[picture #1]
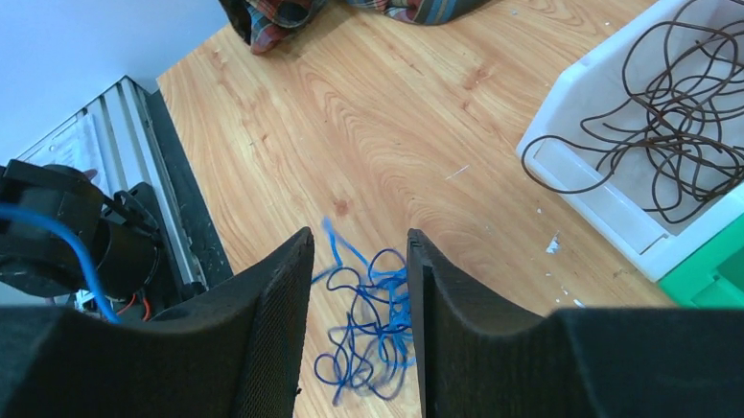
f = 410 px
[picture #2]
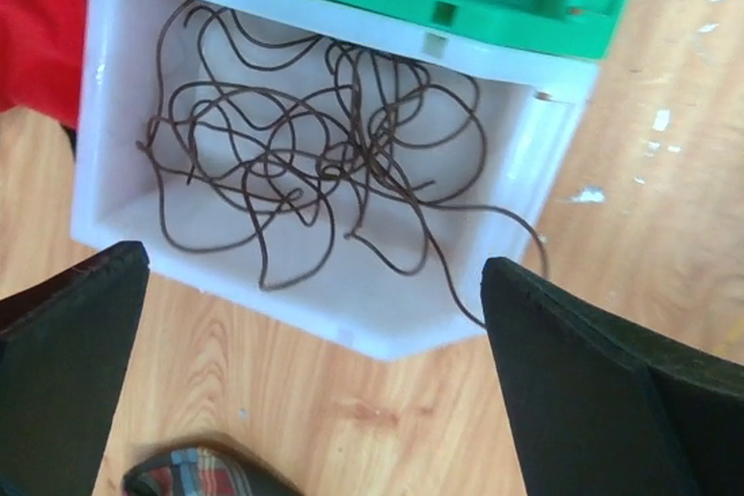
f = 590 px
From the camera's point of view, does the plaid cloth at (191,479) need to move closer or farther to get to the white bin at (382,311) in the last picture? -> Closer.
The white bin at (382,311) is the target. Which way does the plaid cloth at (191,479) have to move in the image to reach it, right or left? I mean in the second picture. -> Right.
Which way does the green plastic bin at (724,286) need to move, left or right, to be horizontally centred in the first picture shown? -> Left.
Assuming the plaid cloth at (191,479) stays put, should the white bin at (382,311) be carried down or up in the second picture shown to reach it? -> Down.
